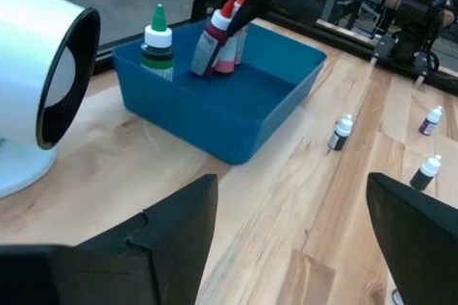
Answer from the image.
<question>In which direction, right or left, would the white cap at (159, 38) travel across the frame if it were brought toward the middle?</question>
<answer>Right.</answer>
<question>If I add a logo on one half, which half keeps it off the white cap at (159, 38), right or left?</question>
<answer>Right.</answer>
